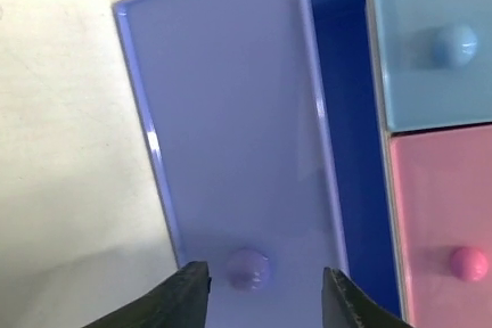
Prompt: Horizontally, is the pink drawer at (474,187) on the left of the gripper?
Response: No

Prompt: Horizontally speaking, would a leftward step take the gripper away from the light blue drawer at (466,23)?
Response: Yes

Prompt: The purple knob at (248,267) stays where it is. Does the light blue drawer at (466,23) need to be moved left or right to reach it?
Response: Left

